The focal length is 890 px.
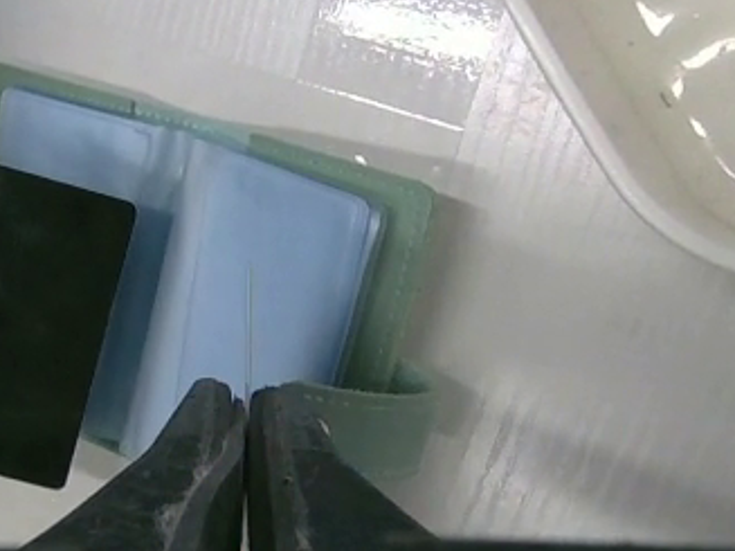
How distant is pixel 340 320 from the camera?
0.22 metres

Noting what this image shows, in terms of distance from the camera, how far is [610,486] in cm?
20.8

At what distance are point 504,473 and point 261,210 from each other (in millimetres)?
88

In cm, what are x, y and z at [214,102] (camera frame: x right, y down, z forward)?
(-4.2, -4.8, 24.2)

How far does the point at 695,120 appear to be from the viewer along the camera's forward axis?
0.646 ft

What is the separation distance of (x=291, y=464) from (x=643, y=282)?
0.12 m

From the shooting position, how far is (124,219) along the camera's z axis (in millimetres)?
230

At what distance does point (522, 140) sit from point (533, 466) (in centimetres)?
7.7

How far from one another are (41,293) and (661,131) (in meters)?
0.16

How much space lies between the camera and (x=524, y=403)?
0.21 metres

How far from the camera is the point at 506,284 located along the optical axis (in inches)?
8.44

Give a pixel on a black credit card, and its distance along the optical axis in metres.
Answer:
(10, 315), 0.227 metres

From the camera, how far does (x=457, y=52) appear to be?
0.709ft

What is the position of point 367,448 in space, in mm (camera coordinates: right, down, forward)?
(0, 40, 203)

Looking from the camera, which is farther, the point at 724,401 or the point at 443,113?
the point at 443,113

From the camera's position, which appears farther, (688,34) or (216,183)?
(216,183)

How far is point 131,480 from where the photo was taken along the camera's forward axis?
0.310 ft

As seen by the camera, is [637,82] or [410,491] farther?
[410,491]
